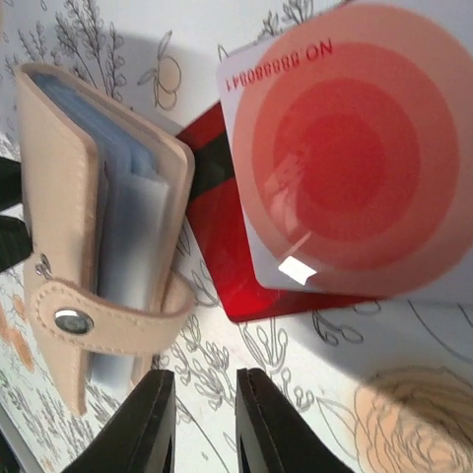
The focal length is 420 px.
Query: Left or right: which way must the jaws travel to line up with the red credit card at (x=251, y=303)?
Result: Right, as far as I can tell.
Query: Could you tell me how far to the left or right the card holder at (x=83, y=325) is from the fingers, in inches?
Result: Looks like 1.3in left.
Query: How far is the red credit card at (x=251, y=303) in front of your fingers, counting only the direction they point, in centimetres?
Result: Roughly 2.2cm.
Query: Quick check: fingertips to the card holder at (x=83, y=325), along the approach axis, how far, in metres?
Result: Approx. 0.015m.
